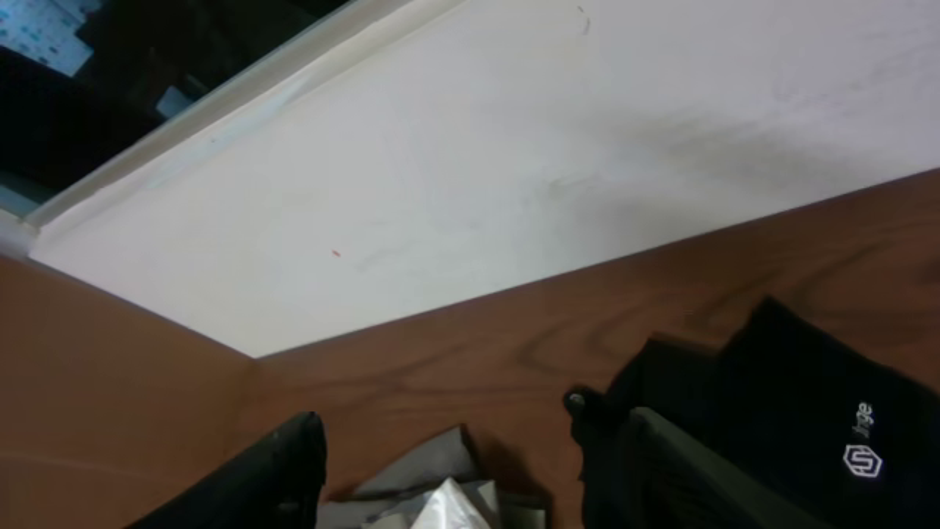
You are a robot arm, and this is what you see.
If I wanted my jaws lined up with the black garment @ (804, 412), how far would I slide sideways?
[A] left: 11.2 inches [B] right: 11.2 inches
B
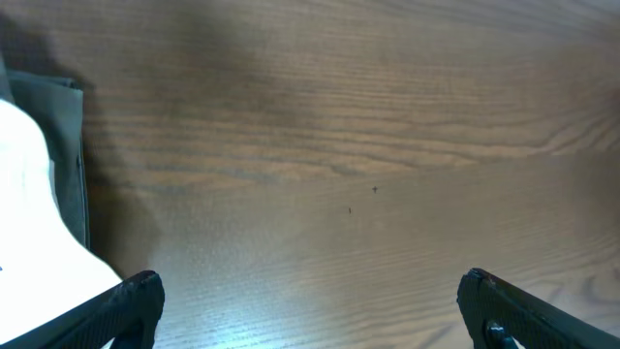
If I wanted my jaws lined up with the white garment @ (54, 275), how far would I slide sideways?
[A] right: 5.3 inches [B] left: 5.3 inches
B
